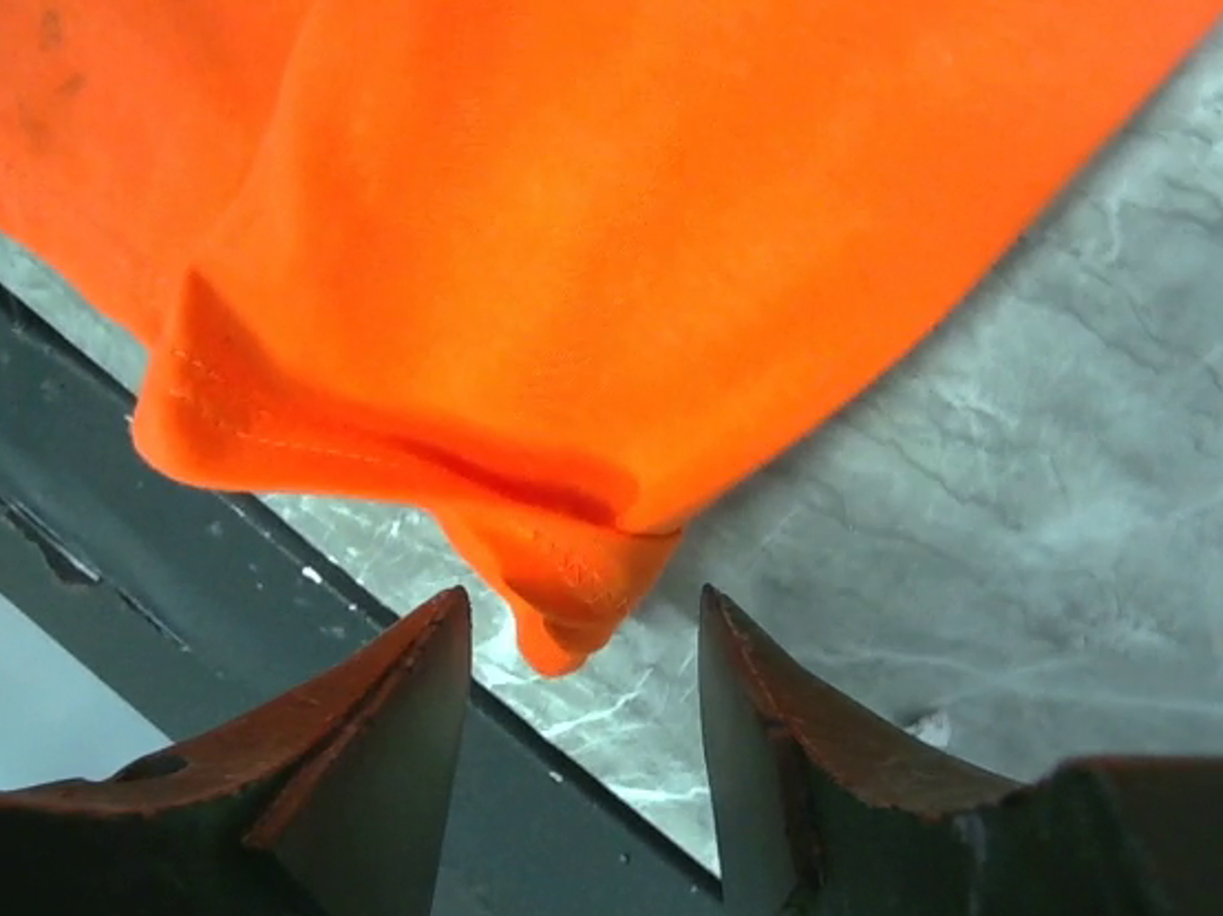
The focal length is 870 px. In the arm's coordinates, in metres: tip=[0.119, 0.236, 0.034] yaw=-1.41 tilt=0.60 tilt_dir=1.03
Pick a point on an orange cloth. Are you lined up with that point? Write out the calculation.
Orange cloth: pixel (513, 254)
Spot straight below the gripper: (579, 611)
Offset right in the picture ≈ -0.016 m
Offset up in the picture ≈ 0.057 m
Picture right, in the arm's axes = (cos(yaw), sin(yaw)) = (cos(-1.41), sin(-1.41)) = (0.160, -0.987)
Picture up, in the arm's axes = (-sin(yaw), cos(yaw)) = (0.987, 0.160)
Move = offset right × picture right + offset up × picture up = -0.016 × (0.160, -0.987) + 0.057 × (0.987, 0.160) = (0.054, 0.025) m
Goal = tip + move = (0.119, 0.236) + (0.054, 0.025) = (0.173, 0.261) m
Length of the move = √(0.054² + 0.025²) = 0.060 m
Lined up (within 0.02 m)? 0.060 ≥ 0.02, so no
